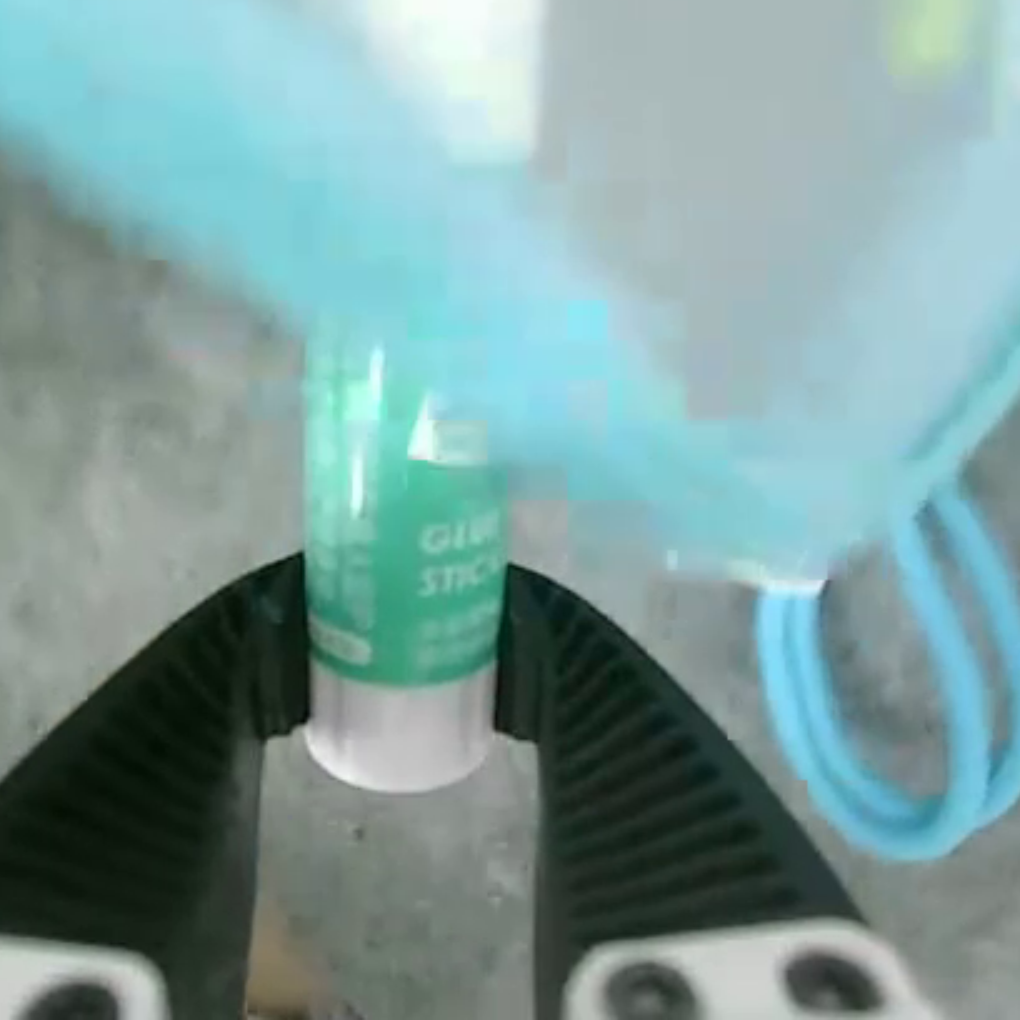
Width-wise, the glue stick comes in at 0.8 inches.
The depth of the glue stick is 4.5 inches.
